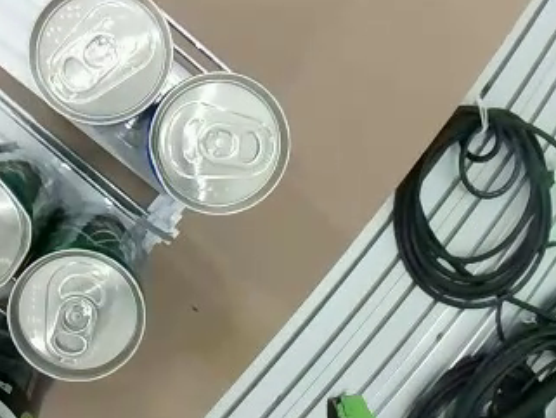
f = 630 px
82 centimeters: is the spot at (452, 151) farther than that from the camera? No.
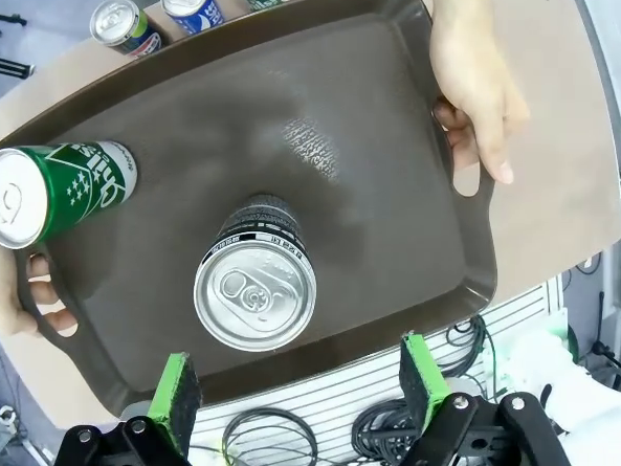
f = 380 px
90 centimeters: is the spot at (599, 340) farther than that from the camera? Yes.
